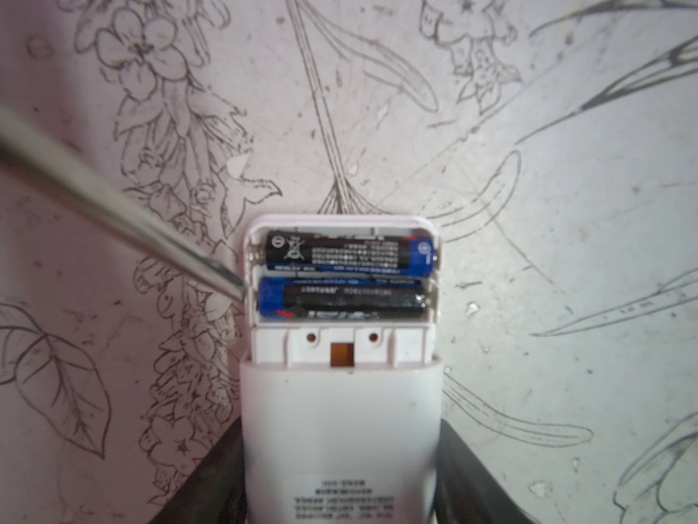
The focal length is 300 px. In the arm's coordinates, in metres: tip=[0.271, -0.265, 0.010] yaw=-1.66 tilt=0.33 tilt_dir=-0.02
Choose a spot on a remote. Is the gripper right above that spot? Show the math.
Remote: at (340, 421)
Where the gripper would land: (338, 439)
Gap right in the image ≈ 0.001 m
Gap up in the image ≈ 0.015 m
Image right, in the arm's axes = (cos(yaw), sin(yaw)) = (cos(-1.66), sin(-1.66)) = (-0.089, -0.996)
Image up, in the arm's axes = (-sin(yaw), cos(yaw)) = (0.996, -0.089)
Move = gap right · image right + gap up · image up = 0.001 · (-0.089, -0.996) + 0.015 · (0.996, -0.089) = (0.015, -0.002) m
New position = tip + move = (0.271, -0.265) + (0.015, -0.002) = (0.286, -0.267) m
Distance to move = √(0.015² + (-0.002)²) = 0.015 m
Lined up (within 0.02 m)? 0.015 < 0.02, so yes
